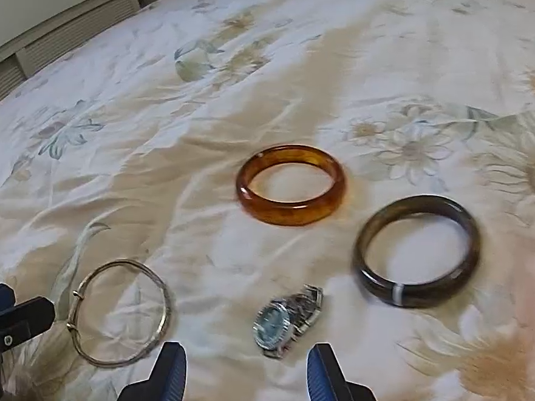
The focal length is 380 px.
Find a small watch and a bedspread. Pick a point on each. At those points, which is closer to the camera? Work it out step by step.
Small watch: at (286, 318), depth ≈ 18.8 cm
Bedspread: at (495, 85), depth ≈ 29.0 cm
Comparison: 18.8 < 29.0
Closer to the camera: small watch
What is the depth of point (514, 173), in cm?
20.5
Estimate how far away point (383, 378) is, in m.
0.155
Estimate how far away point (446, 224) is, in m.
0.196
